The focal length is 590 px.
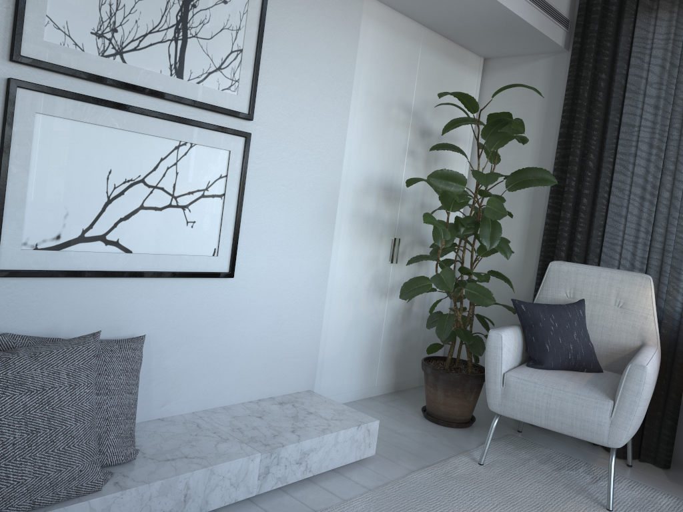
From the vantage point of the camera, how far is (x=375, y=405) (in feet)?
9.52

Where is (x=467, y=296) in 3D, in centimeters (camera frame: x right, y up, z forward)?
(55, -28, 260)

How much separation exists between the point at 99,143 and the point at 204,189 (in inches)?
15.2

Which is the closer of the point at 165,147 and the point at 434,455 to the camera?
the point at 165,147

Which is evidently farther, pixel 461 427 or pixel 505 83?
pixel 505 83

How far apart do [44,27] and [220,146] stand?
64 centimetres

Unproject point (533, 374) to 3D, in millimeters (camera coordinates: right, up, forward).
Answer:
(742, -550, 2288)

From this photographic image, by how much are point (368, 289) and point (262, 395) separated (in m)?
0.80

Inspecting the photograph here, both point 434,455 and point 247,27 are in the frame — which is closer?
point 247,27

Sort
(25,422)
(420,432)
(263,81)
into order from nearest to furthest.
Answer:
(25,422), (263,81), (420,432)

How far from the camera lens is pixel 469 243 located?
287 centimetres

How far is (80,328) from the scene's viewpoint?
1758mm

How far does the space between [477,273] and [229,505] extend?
57.0 inches

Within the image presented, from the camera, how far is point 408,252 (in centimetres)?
308

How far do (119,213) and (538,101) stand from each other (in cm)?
229

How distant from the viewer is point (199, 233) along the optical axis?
78.8 inches

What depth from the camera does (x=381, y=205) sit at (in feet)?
9.43

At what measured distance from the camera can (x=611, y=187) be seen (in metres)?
2.75

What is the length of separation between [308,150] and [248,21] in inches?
21.2

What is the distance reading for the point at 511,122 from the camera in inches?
104

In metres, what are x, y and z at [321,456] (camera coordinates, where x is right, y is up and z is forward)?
(-0.07, -0.77, 2.03)

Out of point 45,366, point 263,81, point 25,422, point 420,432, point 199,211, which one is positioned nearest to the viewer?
point 25,422

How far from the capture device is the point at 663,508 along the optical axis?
214 cm
